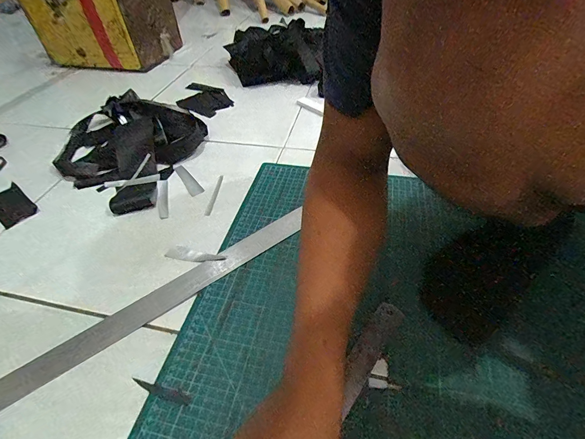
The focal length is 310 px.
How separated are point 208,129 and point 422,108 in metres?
0.450

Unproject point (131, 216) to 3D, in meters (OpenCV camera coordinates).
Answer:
(-0.263, -0.005, 0.512)

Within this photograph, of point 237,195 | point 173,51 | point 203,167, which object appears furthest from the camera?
point 173,51

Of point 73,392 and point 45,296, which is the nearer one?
point 73,392

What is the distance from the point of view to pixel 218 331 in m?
0.372

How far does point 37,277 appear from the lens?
43.7 centimetres

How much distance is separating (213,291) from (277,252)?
103 mm

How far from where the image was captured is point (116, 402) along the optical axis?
0.326 metres

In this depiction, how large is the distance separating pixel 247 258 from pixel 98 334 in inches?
7.92

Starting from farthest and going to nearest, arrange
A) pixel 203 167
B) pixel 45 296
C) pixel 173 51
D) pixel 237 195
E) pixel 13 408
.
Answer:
1. pixel 173 51
2. pixel 203 167
3. pixel 237 195
4. pixel 45 296
5. pixel 13 408

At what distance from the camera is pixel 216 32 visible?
1.210 m

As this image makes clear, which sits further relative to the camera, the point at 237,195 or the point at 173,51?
the point at 173,51

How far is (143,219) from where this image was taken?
50.4 cm

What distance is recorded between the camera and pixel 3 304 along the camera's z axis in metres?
0.410

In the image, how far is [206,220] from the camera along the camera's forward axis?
50.0 cm

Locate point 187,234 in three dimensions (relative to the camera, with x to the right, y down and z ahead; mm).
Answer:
(-162, 23, 482)

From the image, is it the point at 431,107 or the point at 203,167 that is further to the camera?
the point at 203,167

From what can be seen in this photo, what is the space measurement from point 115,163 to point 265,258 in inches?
15.53

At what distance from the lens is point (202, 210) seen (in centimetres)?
51.3

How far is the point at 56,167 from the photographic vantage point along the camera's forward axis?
60.3cm

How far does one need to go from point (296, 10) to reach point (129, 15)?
733mm

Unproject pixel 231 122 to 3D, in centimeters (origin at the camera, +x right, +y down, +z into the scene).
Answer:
(-13.9, -21.9, 70.8)

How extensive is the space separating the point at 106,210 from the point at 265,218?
274 mm
